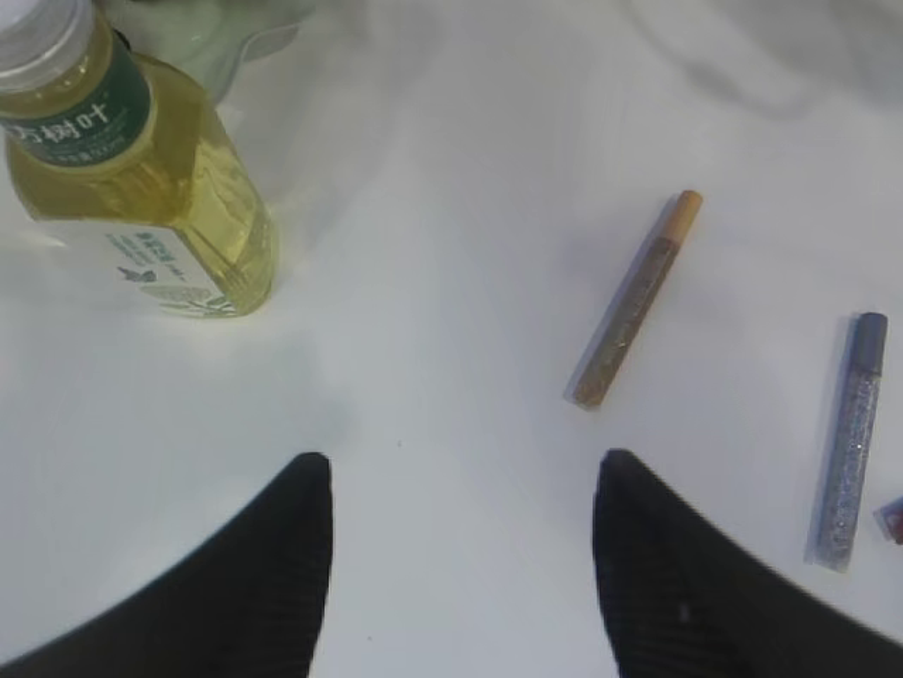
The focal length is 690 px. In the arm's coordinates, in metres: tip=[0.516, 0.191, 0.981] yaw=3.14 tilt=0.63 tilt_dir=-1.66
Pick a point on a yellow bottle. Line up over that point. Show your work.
Yellow bottle: at (141, 191)
Spot straight below the gripper: (430, 496)
Offset right in the image ≈ -0.097 m
Offset up in the image ≈ 0.094 m
Image right, in the arm's axes = (cos(yaw), sin(yaw)) = (cos(3.14), sin(3.14)) = (-1.000, 0.002)
Image up, in the arm's axes = (-sin(yaw), cos(yaw)) = (-0.002, -1.000)
Move = offset right * image right + offset up * image up = -0.097 * (-1.000, 0.002) + 0.094 * (-0.002, -1.000) = (0.097, -0.094) m
Target = tip + move = (0.516, 0.191) + (0.097, -0.094) = (0.613, 0.097) m
Distance to move = sqrt(0.097^2 + (-0.094)^2) = 0.135 m
Lined up before the move (within 0.02 m)? 0.135 >= 0.02, so no
